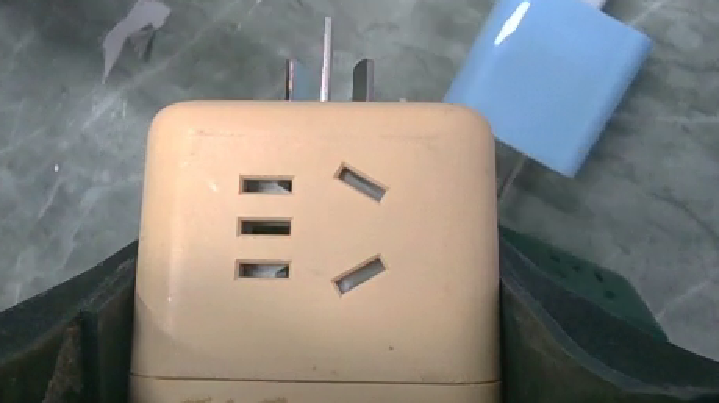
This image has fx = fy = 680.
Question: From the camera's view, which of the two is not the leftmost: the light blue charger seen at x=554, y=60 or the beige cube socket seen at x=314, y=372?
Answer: the light blue charger

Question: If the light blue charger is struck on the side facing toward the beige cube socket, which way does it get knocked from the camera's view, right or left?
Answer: right

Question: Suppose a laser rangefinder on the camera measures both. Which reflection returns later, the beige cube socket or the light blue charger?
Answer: the light blue charger

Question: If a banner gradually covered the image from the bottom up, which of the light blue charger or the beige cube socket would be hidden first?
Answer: the beige cube socket

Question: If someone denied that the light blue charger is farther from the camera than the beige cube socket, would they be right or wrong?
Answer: wrong

